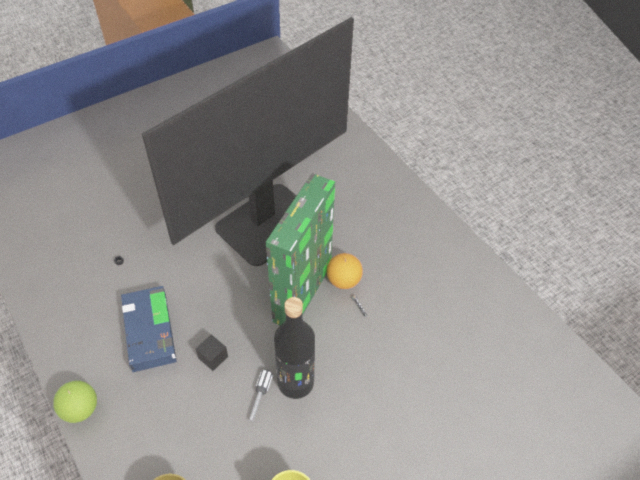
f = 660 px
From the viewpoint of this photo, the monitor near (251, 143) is 1.37 m away.
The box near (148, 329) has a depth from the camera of 1.40 m.
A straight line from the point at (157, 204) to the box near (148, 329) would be 0.38 m long.
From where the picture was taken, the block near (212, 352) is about 1.35 m away.
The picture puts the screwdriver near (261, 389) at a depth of 1.33 m.
